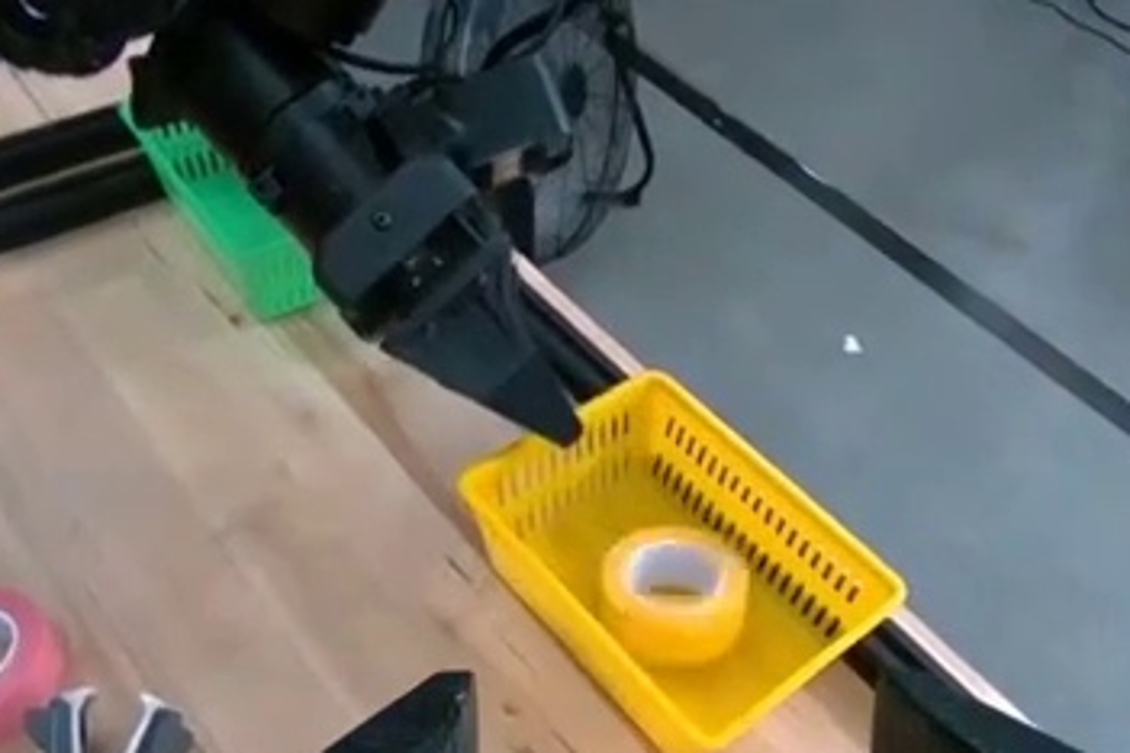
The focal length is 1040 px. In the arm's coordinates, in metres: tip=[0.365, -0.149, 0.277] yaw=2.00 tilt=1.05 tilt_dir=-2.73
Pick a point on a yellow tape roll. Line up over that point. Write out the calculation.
Yellow tape roll: at (677, 580)
Where the gripper would land: below the picture
Error right in the picture ≈ 0.033 m
Error up in the picture ≈ 0.215 m
Picture right, in the arm's axes = (cos(yaw), sin(yaw)) = (cos(2.00), sin(2.00)) = (-0.416, 0.909)
Picture up, in the arm's axes = (-sin(yaw), cos(yaw)) = (-0.909, -0.416)
Move = error right * picture right + error up * picture up = 0.033 * (-0.416, 0.909) + 0.215 * (-0.909, -0.416) = (-0.209, -0.059) m
Goal = tip + move = (0.365, -0.149) + (-0.209, -0.059) = (0.156, -0.208) m
Length of the move = sqrt((-0.209)^2 + (-0.059)^2) = 0.217 m
Lined up before moving (within 0.02 m)? 0.217 >= 0.02, so no
